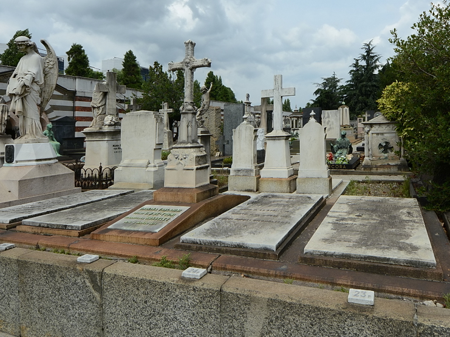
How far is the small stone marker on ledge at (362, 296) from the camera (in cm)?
222.3
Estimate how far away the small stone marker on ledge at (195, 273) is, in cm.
268.9
